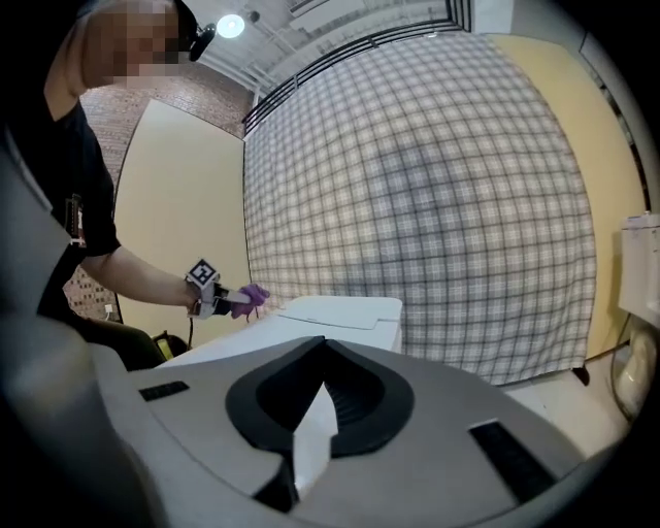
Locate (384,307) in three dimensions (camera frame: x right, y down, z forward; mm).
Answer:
(147, 126, 398)

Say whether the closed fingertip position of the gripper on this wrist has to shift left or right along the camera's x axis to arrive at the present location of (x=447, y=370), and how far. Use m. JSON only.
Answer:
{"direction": "right", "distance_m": 0.063}

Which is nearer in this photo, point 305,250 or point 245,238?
point 305,250

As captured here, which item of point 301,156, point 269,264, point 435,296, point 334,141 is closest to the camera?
point 435,296

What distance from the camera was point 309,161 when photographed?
705 millimetres

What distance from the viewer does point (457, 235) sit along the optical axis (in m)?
0.433

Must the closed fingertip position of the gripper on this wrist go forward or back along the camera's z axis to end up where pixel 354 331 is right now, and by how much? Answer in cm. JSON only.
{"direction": "forward", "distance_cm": 20.7}

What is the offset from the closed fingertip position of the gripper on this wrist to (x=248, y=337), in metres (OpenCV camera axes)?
(-0.194, 0.136, 0.229)

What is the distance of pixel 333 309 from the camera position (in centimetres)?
44.5

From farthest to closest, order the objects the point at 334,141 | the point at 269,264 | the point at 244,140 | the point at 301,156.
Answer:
1. the point at 244,140
2. the point at 269,264
3. the point at 301,156
4. the point at 334,141

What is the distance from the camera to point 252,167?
101.1 cm

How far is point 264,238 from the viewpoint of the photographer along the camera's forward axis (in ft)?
3.142

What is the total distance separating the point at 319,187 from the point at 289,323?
59.5 centimetres

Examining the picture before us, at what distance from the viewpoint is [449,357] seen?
45.4cm

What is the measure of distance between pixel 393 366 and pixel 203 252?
3.748 ft

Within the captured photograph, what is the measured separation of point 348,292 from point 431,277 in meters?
0.333

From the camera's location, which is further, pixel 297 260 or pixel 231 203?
pixel 231 203

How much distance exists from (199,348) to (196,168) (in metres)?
1.138

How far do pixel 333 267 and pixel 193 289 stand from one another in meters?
0.517

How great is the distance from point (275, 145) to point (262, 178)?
23.6 cm

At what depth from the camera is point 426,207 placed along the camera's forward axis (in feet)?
1.561

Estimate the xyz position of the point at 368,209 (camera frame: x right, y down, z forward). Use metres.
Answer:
(0.152, -0.200, 0.579)

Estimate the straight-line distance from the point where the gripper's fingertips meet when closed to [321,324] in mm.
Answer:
284

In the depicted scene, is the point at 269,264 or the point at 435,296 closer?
the point at 435,296

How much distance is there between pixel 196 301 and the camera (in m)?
0.316

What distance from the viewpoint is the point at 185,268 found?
0.728 m

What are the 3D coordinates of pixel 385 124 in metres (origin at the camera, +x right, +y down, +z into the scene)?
(0.229, -0.566, 0.499)
